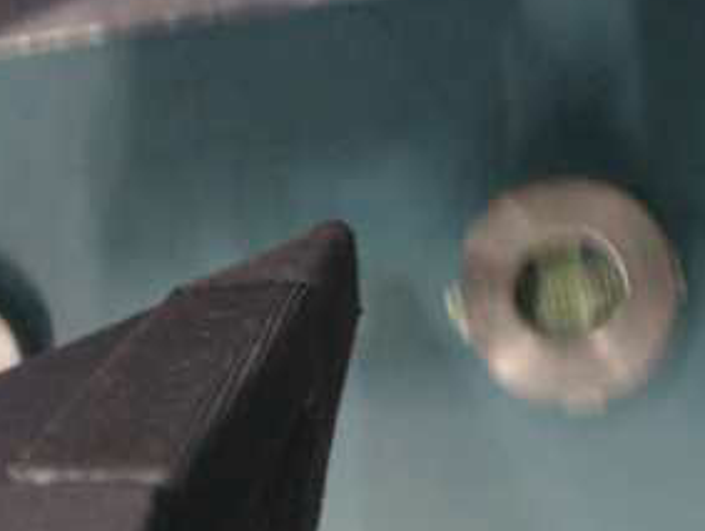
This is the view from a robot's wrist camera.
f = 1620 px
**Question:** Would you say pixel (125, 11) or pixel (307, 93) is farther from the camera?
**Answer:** pixel (307, 93)

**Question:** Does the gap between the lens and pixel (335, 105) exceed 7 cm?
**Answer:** Yes

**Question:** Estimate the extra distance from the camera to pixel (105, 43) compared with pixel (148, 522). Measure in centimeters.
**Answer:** 9.2

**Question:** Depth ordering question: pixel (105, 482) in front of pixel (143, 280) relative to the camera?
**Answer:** Yes

